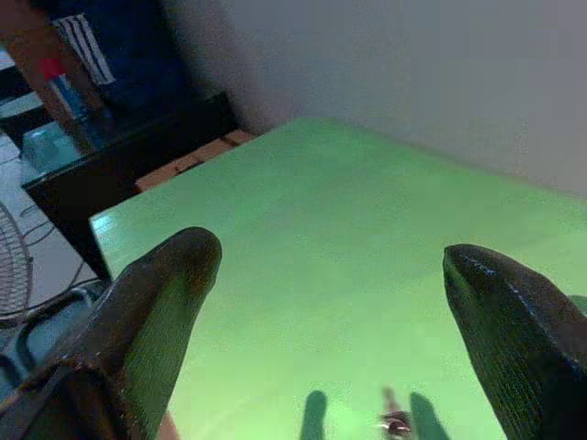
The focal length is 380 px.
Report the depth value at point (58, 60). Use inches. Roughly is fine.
roughly 40 inches
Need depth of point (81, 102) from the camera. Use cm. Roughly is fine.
roughly 110 centimetres
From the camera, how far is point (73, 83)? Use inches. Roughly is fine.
roughly 42 inches
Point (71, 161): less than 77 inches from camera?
yes
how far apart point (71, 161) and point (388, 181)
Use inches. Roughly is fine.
roughly 31 inches
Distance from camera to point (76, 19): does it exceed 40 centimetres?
yes
